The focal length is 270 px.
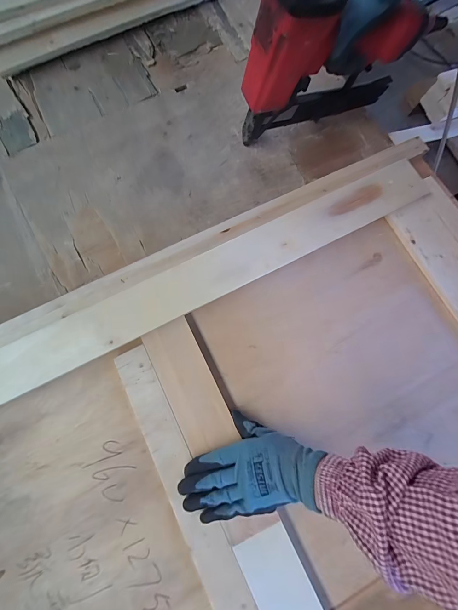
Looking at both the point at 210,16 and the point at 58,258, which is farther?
the point at 210,16

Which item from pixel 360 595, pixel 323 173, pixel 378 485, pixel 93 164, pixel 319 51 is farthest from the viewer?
pixel 323 173

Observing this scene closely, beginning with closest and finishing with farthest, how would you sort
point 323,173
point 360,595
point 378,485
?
point 378,485, point 360,595, point 323,173

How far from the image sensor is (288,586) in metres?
0.376

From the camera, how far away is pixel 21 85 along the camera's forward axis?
1.447 feet

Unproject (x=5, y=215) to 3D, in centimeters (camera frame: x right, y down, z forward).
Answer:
(-38.5, -15.7, 41.5)

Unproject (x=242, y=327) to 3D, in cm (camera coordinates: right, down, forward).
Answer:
(1.8, 3.0, 42.3)

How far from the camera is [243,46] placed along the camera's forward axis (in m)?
0.508

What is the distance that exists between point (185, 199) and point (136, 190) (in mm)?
89

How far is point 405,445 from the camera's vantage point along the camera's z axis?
16.45 inches

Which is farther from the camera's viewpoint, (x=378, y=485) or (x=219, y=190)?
(x=219, y=190)

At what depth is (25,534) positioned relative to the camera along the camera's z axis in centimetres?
36.4

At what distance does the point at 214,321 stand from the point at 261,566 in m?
0.306

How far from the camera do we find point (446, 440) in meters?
0.423

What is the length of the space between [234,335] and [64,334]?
24.4cm

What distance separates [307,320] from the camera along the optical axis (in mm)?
439

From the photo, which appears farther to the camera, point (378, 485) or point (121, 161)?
point (121, 161)

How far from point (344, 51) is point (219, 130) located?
0.224 m

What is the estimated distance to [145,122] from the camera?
457 mm

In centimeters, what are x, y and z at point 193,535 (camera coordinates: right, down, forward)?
(-4.8, 28.3, 36.6)

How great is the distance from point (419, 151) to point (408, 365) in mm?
371

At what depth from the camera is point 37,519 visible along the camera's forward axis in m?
0.367

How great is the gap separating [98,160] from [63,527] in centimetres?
55.9
